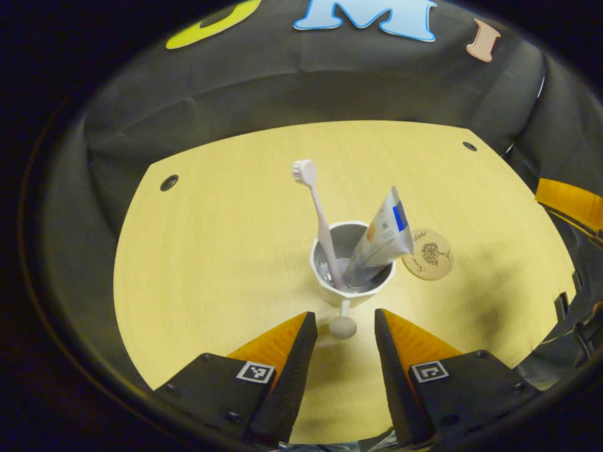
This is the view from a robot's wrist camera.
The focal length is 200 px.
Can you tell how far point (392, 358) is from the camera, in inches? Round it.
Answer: 3 inches
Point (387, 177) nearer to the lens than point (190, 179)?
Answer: yes
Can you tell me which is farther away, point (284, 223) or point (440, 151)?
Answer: point (440, 151)
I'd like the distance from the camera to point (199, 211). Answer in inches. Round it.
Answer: 14 inches
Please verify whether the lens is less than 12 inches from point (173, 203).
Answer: no
